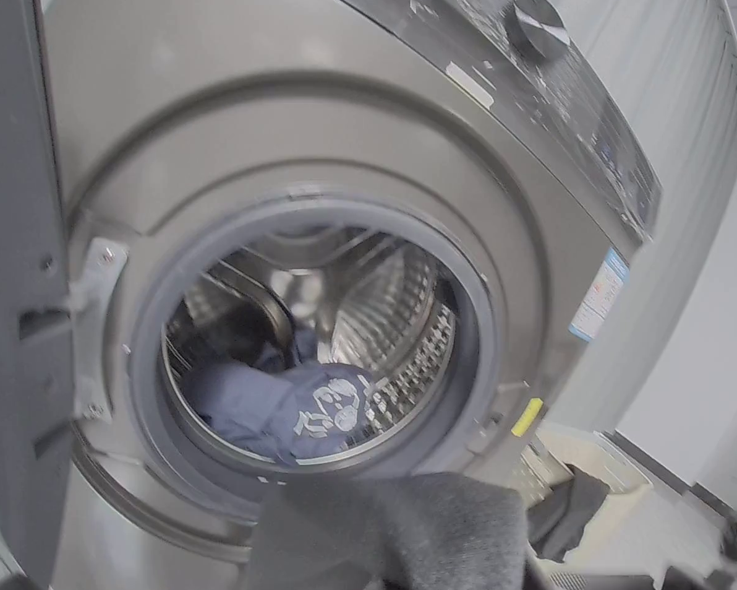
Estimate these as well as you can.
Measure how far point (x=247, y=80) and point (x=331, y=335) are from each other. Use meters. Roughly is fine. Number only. 0.44
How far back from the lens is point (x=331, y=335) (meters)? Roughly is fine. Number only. 0.57
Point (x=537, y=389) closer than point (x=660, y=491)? Yep.
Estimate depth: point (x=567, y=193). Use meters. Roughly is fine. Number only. 0.26
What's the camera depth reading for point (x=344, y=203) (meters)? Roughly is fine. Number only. 0.22
